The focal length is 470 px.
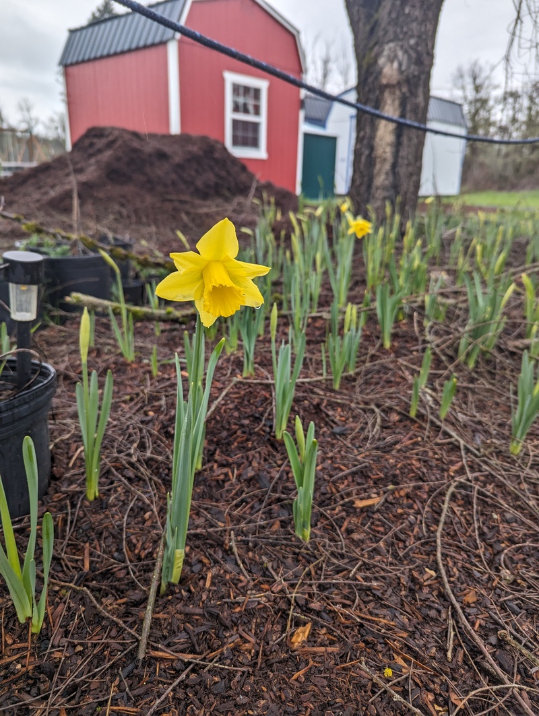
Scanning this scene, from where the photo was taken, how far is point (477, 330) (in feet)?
7.54

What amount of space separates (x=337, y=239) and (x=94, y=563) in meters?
3.09

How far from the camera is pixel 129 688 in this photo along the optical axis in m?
0.90

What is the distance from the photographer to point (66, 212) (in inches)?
210

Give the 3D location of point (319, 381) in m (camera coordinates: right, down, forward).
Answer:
(0.22, 0.11, 2.08)

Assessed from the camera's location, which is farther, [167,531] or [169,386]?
[169,386]

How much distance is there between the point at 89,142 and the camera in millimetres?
6660

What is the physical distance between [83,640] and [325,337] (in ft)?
5.96

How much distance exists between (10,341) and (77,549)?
1.40m

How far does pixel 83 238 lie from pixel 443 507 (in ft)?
8.82

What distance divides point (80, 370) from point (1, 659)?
1.47m

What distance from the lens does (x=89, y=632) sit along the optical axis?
3.31 feet

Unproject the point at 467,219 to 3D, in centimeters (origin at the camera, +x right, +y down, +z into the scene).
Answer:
(234, -164, 554)

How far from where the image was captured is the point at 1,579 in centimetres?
108

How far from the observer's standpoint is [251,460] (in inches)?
62.1

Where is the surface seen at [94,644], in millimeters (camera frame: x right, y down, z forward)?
(-368, 603, 985)

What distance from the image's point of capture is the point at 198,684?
925 millimetres

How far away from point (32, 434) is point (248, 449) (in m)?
0.68

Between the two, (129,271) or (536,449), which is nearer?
(536,449)

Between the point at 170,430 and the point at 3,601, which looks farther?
the point at 170,430

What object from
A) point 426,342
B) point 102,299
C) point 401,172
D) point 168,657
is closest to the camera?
point 168,657

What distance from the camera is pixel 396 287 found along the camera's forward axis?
2402 mm

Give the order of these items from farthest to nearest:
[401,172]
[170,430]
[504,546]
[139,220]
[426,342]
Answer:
[139,220] → [401,172] → [426,342] → [170,430] → [504,546]
